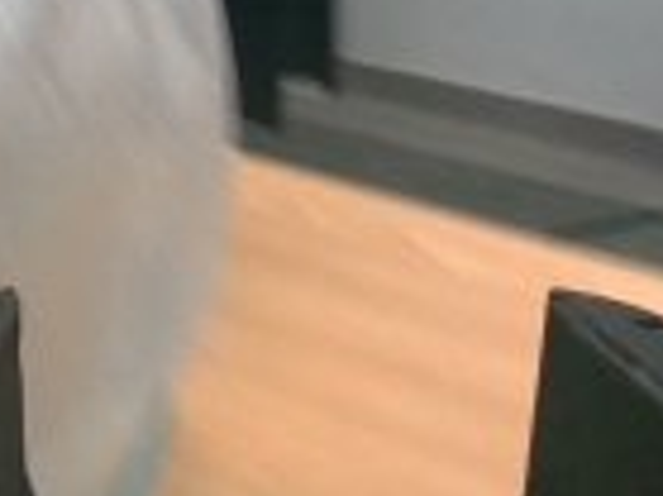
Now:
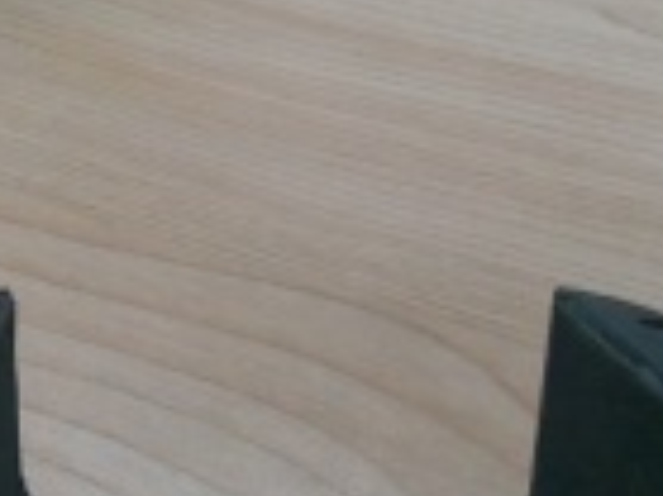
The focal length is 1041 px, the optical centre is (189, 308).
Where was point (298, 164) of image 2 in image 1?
out of view
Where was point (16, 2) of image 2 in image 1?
out of view
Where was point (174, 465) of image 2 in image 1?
out of view
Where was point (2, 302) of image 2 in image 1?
on the gripper
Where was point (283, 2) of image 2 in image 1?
out of view
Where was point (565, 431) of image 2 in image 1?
on the gripper
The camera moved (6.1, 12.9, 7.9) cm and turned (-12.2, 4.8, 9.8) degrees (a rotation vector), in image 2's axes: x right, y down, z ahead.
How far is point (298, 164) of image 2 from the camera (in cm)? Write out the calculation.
In image 1: out of view, so can't triangulate
Depth by eye ≈ 21.2 cm
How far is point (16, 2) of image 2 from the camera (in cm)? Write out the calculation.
In image 1: out of view, so can't triangulate
Depth by eye ≈ 26.9 cm
